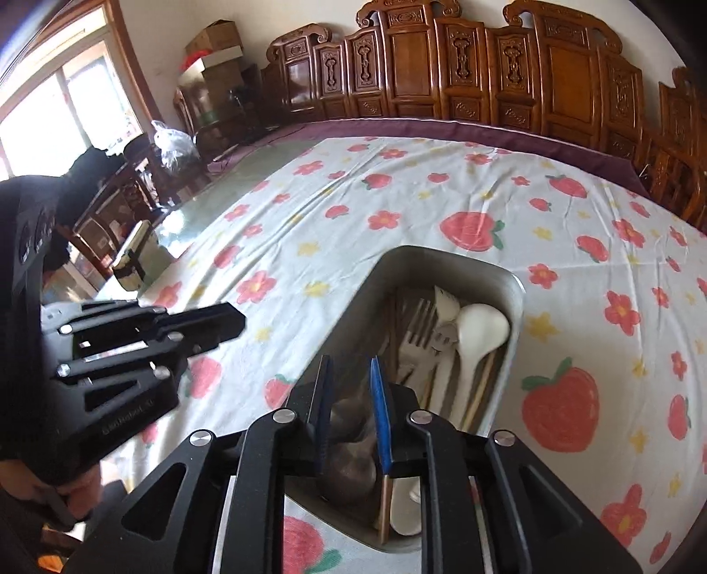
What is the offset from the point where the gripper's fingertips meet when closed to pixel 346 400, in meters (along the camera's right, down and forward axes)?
(-0.006, 0.044, 0.075)

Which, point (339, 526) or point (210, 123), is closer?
point (339, 526)

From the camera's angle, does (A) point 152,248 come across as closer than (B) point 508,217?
No

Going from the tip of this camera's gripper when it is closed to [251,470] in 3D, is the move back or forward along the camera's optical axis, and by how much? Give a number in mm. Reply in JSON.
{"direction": "back", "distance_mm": 75}

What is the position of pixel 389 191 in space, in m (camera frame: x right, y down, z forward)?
(0.057, -0.160, 0.387)

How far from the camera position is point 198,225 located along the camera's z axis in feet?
1.62

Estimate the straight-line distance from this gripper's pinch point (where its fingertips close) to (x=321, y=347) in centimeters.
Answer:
5.4

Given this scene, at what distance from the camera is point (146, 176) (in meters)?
1.18

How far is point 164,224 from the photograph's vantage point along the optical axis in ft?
1.89

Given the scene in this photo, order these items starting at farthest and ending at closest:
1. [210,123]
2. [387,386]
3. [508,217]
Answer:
[210,123] > [508,217] > [387,386]

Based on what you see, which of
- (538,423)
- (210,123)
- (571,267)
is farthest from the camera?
(210,123)

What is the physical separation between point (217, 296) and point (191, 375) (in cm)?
11.3

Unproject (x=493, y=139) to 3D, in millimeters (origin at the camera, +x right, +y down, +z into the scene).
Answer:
(478, -534, 714)

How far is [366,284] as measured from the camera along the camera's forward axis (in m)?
0.21

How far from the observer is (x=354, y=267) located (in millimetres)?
299

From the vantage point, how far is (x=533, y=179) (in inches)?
13.56

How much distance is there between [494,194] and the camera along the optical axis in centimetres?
33.5

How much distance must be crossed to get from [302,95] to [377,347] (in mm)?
1615

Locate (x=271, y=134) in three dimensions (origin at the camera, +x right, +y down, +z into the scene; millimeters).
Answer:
(-469, -951, 1322)

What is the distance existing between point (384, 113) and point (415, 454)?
1380 mm

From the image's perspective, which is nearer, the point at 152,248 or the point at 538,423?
the point at 538,423

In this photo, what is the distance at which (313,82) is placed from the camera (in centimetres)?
115.4

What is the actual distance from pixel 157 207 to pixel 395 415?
1.47 m

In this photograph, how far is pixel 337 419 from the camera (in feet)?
0.61

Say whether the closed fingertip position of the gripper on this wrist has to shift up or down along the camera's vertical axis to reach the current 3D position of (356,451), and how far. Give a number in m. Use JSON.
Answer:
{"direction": "down", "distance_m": 0.068}

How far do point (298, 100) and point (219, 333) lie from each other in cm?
167.4

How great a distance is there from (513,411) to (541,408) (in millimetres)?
25
